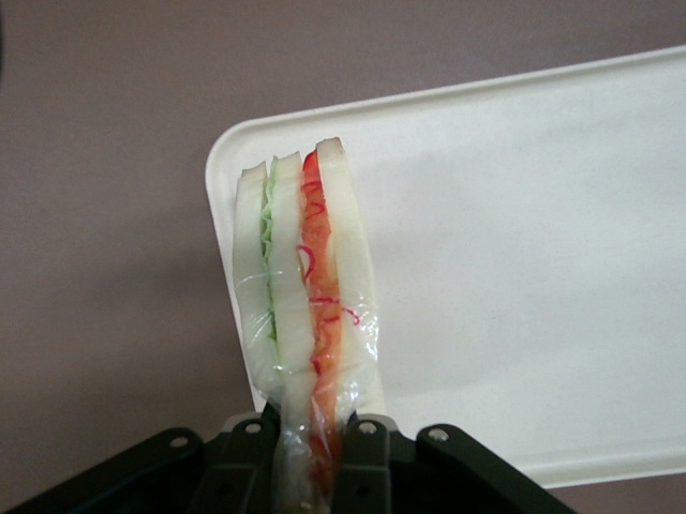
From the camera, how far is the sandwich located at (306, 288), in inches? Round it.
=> Around 6 in
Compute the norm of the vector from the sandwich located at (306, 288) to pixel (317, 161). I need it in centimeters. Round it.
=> Around 6 cm
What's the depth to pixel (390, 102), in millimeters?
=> Around 244 mm
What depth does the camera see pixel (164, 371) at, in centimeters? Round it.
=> Around 29 cm
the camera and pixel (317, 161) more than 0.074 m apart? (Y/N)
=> Y
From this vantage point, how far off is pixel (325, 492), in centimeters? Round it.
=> Around 11 cm
